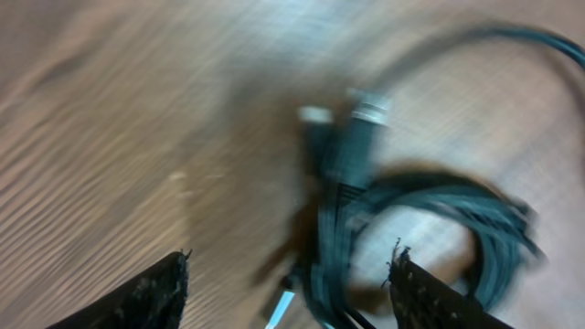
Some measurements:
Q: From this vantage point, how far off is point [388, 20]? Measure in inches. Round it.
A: The camera is 5 inches from point [388, 20].
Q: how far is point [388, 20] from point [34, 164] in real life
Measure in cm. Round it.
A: Best guess: 19 centimetres.
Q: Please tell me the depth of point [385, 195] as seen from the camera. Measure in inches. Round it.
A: 6 inches from the camera.
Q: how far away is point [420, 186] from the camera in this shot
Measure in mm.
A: The depth is 154 millimetres.
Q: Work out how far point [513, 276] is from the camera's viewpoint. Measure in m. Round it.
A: Around 0.17 metres.
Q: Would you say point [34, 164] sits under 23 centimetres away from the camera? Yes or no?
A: Yes.
